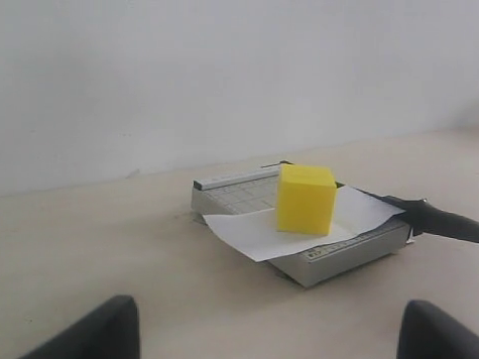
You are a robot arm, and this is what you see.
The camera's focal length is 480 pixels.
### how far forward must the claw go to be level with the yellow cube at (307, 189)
405 millimetres

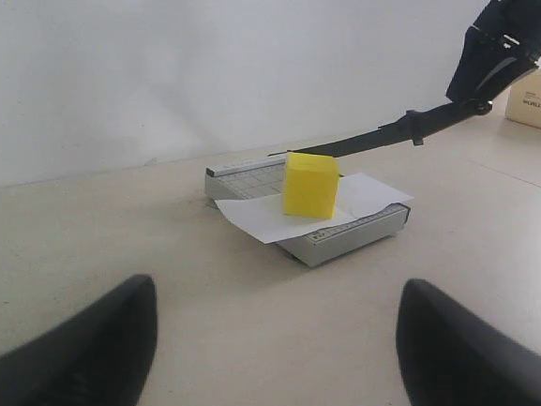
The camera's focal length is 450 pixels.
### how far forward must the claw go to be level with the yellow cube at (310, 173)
405 millimetres

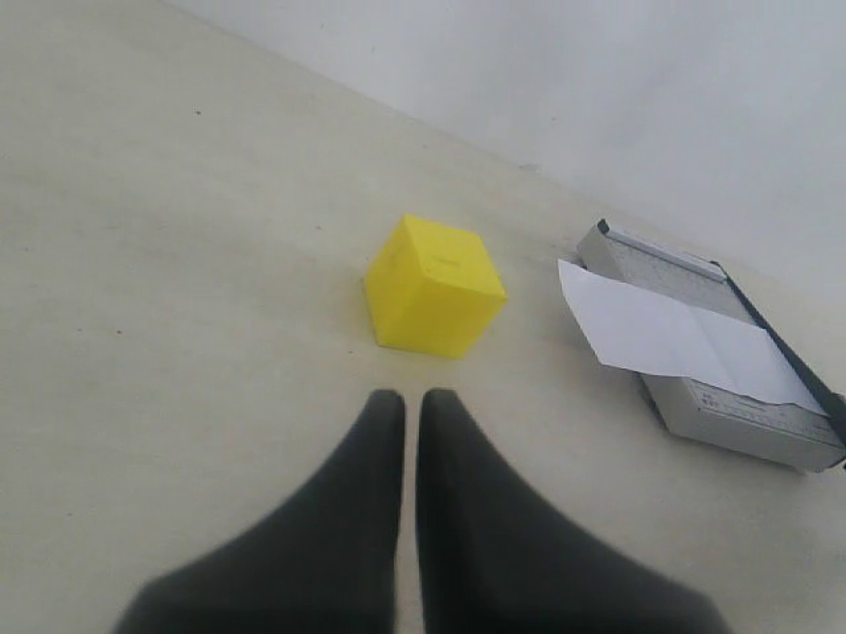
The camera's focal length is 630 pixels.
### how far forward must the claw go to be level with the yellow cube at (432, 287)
239 millimetres

